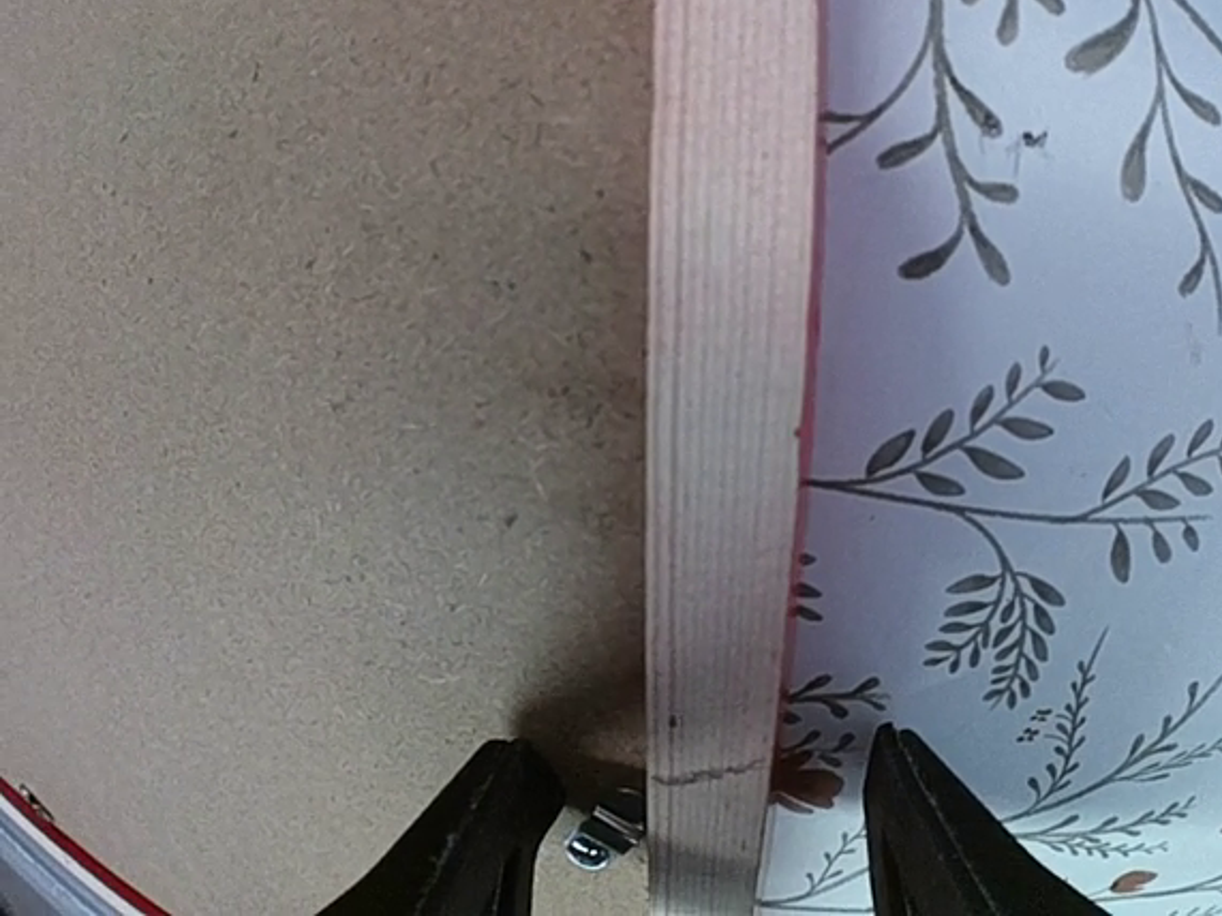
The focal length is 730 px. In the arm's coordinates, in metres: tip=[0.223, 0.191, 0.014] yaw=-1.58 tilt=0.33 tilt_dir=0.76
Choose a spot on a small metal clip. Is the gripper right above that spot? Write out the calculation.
Small metal clip: at (615, 829)
Spot straight below the gripper: (698, 771)
Error right in the picture ≈ -0.015 m
Error up in the picture ≈ -0.019 m
Picture right, in the arm's axes = (cos(yaw), sin(yaw)) = (cos(-1.58), sin(-1.58)) = (-0.009, -1.000)
Picture up, in the arm's axes = (-sin(yaw), cos(yaw)) = (1.000, -0.009)
Move = error right × picture right + error up × picture up = -0.015 × (-0.009, -1.000) + (-0.019) × (1.000, -0.009) = (-0.019, 0.015) m
Goal = tip + move = (0.223, 0.191) + (-0.019, 0.015) = (0.204, 0.206) m
Distance to move = √((-0.019)² + 0.015²) = 0.024 m
Lined up (within 0.02 m)? 0.024 ≥ 0.02, so no
